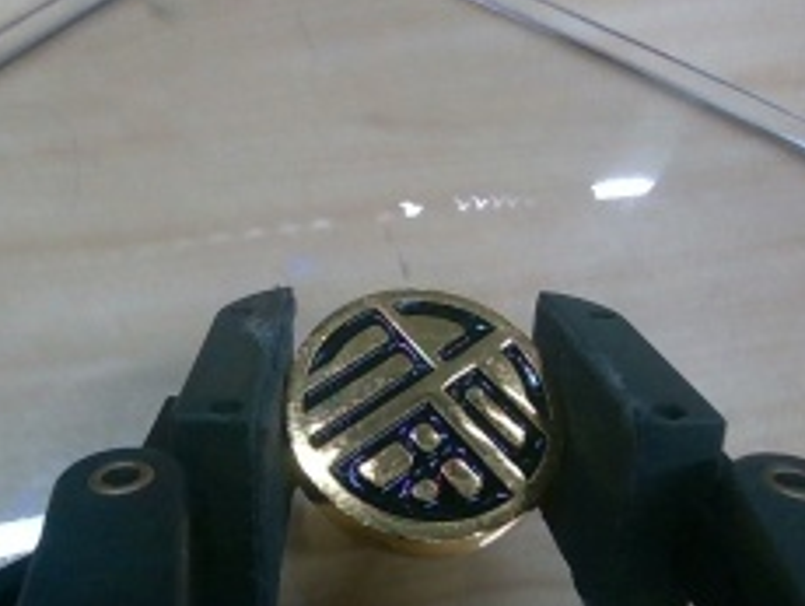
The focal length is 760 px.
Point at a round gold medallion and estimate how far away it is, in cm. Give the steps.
Location: (421, 436)
Opposite edges: (288, 422), (554, 422)
Size in pixels = 554 − 288 = 266 px
True size ≈ 2.8 cm
Distance from the camera = focal length × true size ÷ size in pixels = 760 × 2.8 ÷ 266 = 8.0 cm
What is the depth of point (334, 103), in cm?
16.5
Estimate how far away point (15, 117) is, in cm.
15.6
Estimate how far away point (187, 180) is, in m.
0.15
